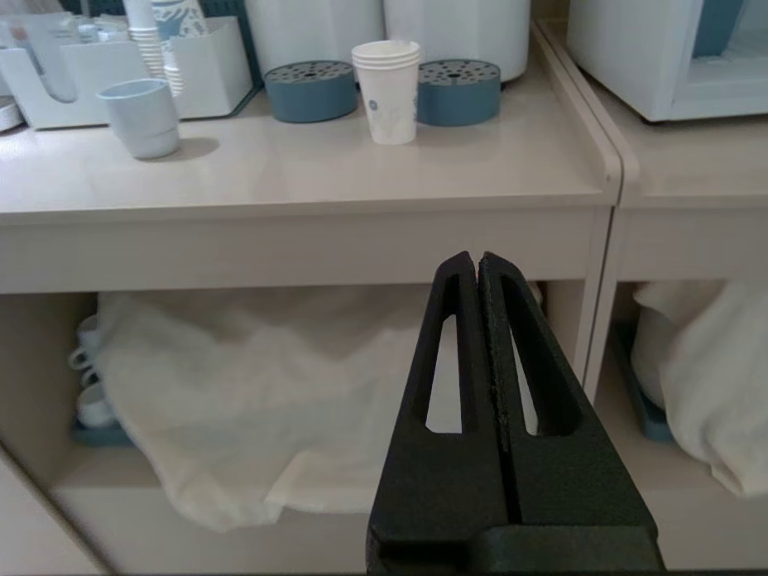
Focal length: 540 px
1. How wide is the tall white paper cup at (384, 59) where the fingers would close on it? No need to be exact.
The physical width of the tall white paper cup at (384, 59) comes out to 60mm.
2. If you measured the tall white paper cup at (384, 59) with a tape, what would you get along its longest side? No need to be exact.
The overall length of the tall white paper cup at (384, 59) works out to 112mm.
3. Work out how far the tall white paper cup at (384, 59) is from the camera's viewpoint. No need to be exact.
The distance from the camera to the tall white paper cup at (384, 59) comes out to 553mm.
